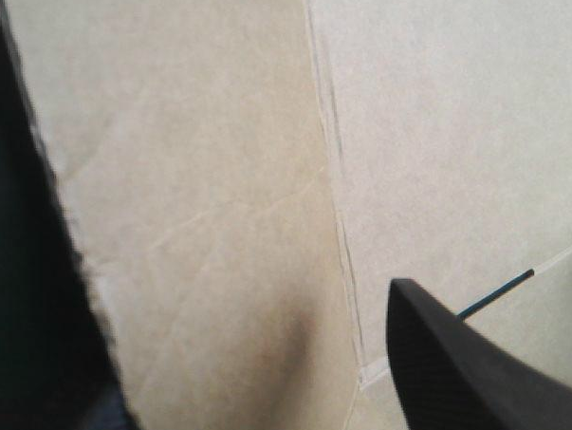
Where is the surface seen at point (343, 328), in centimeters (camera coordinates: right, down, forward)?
(2.0, 4.0, 16.6)

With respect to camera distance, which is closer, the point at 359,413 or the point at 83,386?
the point at 83,386

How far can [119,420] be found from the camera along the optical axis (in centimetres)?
7.6

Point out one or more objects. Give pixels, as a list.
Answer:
- brown board [201,159]

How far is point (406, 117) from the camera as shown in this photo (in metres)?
0.17

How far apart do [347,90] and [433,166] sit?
0.167 ft

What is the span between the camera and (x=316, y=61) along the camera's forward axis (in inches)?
5.68

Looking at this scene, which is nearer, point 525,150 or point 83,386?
point 83,386

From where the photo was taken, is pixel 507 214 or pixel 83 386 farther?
pixel 507 214

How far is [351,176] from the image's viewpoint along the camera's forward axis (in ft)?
0.53

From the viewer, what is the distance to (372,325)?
177mm

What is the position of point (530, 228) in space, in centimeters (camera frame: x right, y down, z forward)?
(11.4, 0.6, 22.3)

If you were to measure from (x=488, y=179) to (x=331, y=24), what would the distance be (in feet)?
0.33

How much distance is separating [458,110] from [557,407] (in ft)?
0.46

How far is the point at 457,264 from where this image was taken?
198mm

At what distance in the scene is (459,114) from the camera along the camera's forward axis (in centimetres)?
18.4

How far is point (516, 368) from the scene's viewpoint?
78 millimetres
